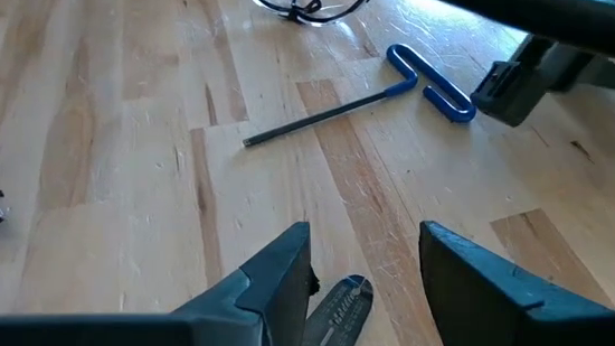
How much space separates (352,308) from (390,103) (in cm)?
17.2

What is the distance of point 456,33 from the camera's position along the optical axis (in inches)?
14.28

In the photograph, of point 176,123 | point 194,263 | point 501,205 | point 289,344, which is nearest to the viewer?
point 289,344

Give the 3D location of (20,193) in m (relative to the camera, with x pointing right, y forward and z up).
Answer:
(-0.171, 0.227, -0.012)

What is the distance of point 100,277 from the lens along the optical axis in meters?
0.198

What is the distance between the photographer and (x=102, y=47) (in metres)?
0.318

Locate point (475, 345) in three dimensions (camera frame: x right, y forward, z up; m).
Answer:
(0.034, 0.070, -0.035)

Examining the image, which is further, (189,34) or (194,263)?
(189,34)

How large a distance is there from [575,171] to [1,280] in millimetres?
367

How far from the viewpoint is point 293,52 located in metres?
0.327

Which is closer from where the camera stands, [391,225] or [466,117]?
[391,225]

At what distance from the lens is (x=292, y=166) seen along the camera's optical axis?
0.813 ft

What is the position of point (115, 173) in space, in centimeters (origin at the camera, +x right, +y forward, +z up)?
(-12.2, 23.9, 0.0)

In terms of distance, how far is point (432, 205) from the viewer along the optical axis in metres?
0.233

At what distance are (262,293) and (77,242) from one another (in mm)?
188

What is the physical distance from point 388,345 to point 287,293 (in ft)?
0.431

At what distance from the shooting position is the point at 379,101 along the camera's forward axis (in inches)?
11.51

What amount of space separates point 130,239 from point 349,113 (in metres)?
0.173

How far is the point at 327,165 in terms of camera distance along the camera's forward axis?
25.0 centimetres

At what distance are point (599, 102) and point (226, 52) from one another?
33.9 centimetres

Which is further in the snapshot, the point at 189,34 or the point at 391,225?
the point at 189,34

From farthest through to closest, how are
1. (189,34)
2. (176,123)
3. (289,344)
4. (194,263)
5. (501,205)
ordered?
(189,34)
(176,123)
(501,205)
(194,263)
(289,344)

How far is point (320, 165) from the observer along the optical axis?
0.818ft
